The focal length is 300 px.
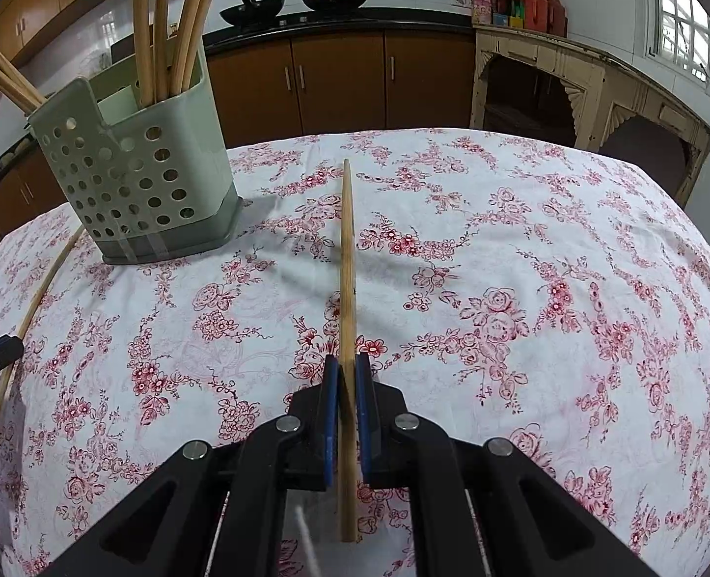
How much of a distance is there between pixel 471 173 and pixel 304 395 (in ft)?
0.778

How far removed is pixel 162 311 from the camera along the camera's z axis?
15.5 cm

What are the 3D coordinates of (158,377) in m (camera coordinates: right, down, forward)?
(-0.101, 0.046, 0.128)

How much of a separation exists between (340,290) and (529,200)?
0.600 ft

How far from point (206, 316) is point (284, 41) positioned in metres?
1.267

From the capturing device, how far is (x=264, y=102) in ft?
3.590

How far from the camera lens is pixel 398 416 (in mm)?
81

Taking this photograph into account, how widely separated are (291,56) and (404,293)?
1.269 m

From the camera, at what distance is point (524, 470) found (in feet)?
0.184

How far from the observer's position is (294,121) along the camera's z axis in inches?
46.74

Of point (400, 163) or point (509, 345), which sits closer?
point (509, 345)

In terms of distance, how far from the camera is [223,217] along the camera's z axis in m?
0.189

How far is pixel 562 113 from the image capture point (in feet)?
3.171

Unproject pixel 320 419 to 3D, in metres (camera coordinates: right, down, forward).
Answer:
(-0.010, 0.038, 0.083)

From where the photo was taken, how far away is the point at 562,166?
27.1 centimetres

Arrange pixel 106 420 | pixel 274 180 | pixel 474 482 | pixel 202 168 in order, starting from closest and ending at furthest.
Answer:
pixel 474 482 → pixel 106 420 → pixel 202 168 → pixel 274 180

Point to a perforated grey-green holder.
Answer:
(136, 176)
